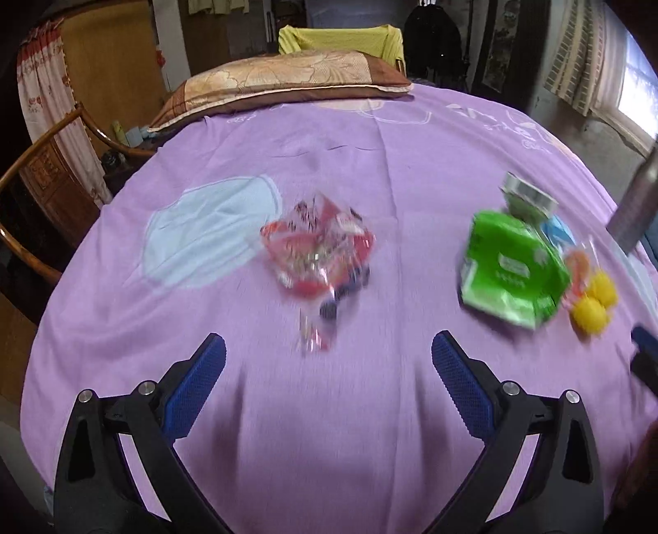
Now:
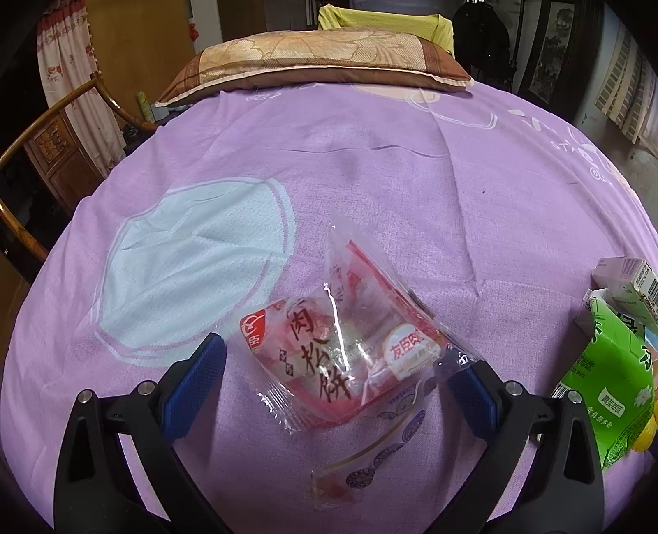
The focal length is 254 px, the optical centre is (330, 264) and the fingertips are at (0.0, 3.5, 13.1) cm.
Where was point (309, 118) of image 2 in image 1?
[282, 133]
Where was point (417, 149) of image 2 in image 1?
[360, 146]
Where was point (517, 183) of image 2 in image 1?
[440, 158]
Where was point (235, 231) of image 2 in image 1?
[243, 205]
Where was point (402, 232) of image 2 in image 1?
[348, 194]
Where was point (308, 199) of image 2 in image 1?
[288, 183]
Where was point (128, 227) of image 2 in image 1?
[158, 216]
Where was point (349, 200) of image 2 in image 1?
[314, 180]
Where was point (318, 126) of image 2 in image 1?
[289, 138]
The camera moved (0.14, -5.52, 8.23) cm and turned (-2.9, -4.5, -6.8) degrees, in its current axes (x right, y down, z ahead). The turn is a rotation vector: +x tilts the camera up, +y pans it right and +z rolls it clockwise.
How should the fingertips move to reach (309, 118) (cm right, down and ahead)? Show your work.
Match in image 1: (282, 133)
Lens distortion: too large to triangulate
Depth by eye ~ 24.7 cm
Right of the camera ~ -2.3 cm
Down from the camera ~ -16.2 cm
Offset = (right, down, depth) - fingertips = (-2.3, -16.2, 24.7) - (0.0, 3.5, 13.1) = (-2.3, -19.7, 11.6) cm
Is that point where the fingertips would close? no
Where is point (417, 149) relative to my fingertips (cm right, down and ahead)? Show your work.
Match in image 1: (360, 146)
Lens distortion: too large to triangulate
Depth by eye ~ 20.2 cm
Right of the camera ~ 7.8 cm
Down from the camera ~ -10.3 cm
Offset = (right, down, depth) - fingertips = (7.8, -10.3, 20.2) - (0.0, 3.5, 13.1) = (7.8, -13.8, 7.1) cm
Is that point where the fingertips would close? no
